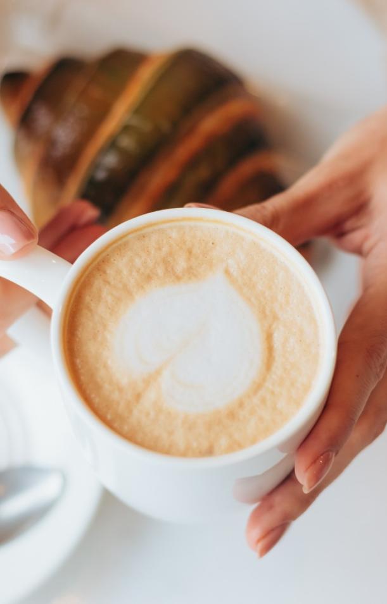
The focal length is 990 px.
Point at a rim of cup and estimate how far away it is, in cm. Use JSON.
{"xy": [292, 260], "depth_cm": 32.5}
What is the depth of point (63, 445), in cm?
41.8
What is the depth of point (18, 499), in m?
0.407
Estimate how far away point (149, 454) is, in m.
0.290
